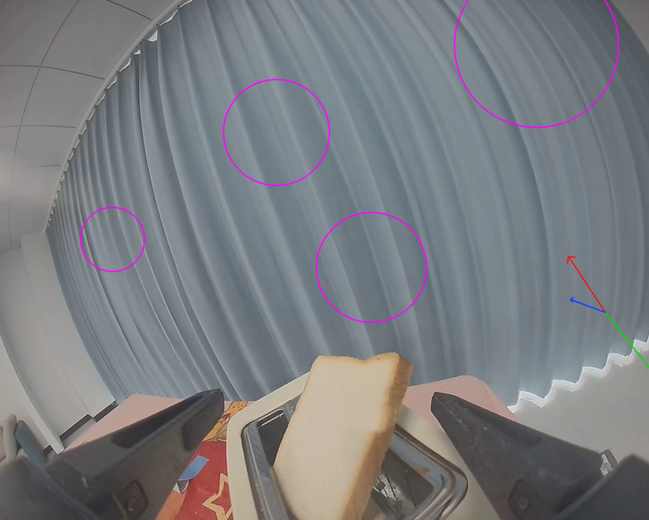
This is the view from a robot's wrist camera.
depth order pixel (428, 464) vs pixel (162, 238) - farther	pixel (162, 238)
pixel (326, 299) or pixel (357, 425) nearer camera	pixel (357, 425)
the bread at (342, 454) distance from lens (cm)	7
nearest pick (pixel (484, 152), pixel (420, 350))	pixel (484, 152)
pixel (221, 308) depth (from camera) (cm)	104
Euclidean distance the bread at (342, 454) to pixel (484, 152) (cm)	88
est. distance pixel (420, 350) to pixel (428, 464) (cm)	82
